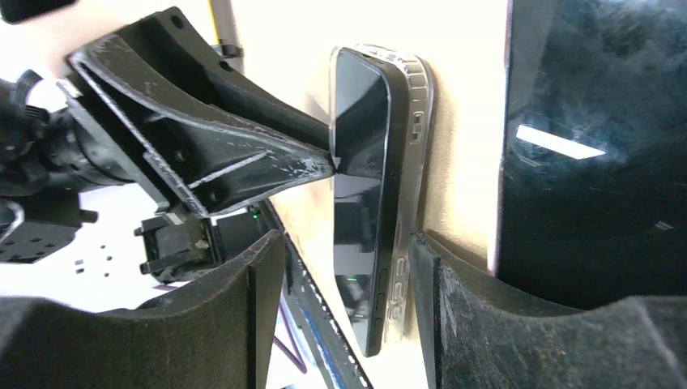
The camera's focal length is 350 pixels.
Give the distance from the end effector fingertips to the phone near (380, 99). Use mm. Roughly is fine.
59 millimeters
